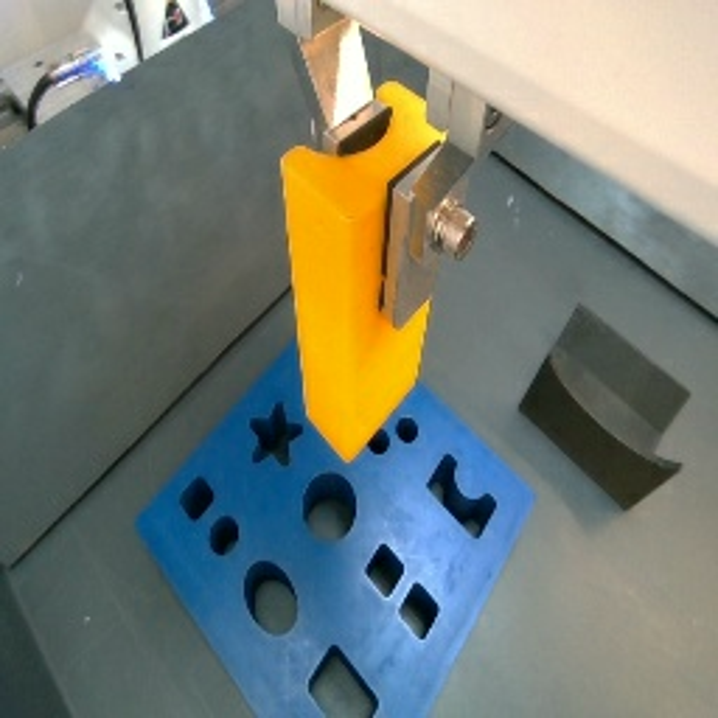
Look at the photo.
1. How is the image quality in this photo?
The photo is well lit but looks a little soft and low in resolution.
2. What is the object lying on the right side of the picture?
A dark block with a curved cutout
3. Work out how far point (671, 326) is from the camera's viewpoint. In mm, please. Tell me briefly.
Roughly 492 mm from the viewpoint.
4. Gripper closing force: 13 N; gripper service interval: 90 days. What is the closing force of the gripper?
The gripper's closing force is 13 N.
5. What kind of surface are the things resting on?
They are resting on a plain grey, flat surface with grey walls around it.
